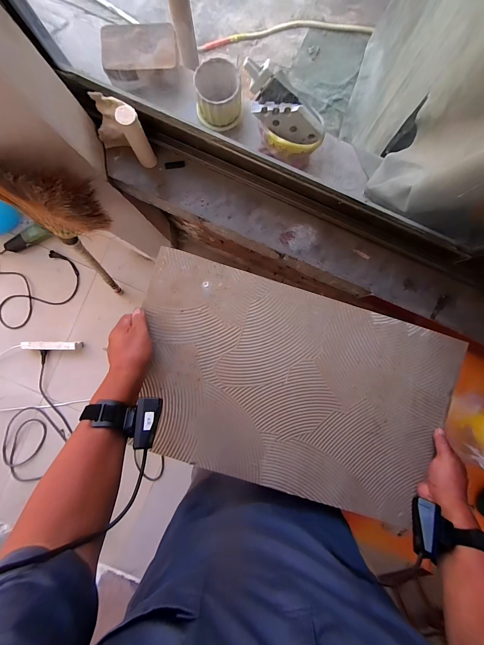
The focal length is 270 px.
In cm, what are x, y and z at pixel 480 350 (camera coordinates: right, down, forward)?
(53.9, 6.4, 60.7)

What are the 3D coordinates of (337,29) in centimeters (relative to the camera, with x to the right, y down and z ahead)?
(47.7, -145.9, 133.4)

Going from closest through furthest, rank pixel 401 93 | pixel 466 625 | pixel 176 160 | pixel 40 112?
pixel 466 625, pixel 40 112, pixel 176 160, pixel 401 93

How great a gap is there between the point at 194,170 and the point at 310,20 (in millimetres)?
1488

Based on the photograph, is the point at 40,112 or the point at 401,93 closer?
the point at 40,112

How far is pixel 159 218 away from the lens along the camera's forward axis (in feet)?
3.141

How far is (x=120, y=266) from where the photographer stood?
1185 millimetres

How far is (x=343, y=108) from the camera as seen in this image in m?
1.350

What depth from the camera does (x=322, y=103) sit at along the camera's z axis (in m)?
1.376

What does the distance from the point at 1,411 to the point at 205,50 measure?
207.2 centimetres

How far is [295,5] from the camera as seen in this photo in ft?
4.472

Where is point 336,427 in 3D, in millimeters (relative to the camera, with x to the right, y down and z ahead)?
(175, 194, 494)

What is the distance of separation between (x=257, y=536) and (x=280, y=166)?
0.566 m

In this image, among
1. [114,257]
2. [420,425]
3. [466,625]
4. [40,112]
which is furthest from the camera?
[114,257]

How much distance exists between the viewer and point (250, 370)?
1.613ft

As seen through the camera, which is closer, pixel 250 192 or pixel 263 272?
pixel 250 192

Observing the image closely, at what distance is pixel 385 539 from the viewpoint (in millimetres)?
608

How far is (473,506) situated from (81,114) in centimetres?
116.3

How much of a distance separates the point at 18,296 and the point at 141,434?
1.186 meters

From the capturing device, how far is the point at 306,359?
1.616ft

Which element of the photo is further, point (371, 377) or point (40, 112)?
point (371, 377)

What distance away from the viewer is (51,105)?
0.394m

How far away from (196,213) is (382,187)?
1.209 feet
